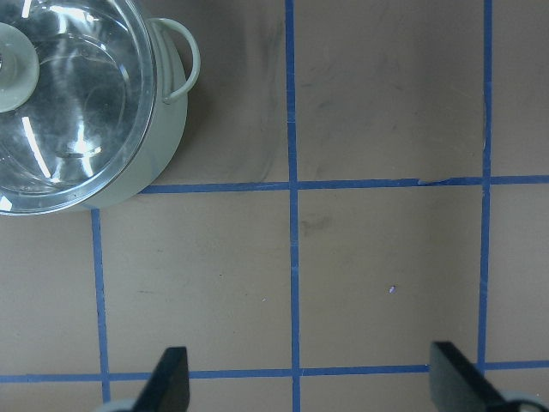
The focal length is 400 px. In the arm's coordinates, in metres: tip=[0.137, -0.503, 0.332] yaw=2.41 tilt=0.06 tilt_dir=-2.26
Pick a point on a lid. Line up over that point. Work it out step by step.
Lid: pixel (78, 103)
Spot straight below the gripper: (288, 243)
Gap right in the picture ≈ -0.213 m
Gap up in the picture ≈ 0.158 m
Picture right, in the arm's axes = (cos(yaw), sin(yaw)) = (cos(2.41), sin(2.41)) = (-0.744, 0.668)
Picture up, in the arm's axes = (-sin(yaw), cos(yaw)) = (-0.668, -0.744)
Move = gap right × picture right + gap up × picture up = -0.213 × (-0.744, 0.668) + 0.158 × (-0.668, -0.744) = (0.053, -0.260) m
New position = tip + move = (0.137, -0.503) + (0.053, -0.260) = (0.190, -0.763) m
Length of the move = √(0.053² + (-0.260)²) = 0.265 m
Lined up before moving (within 0.02 m)? 0.265 ≥ 0.02, so no
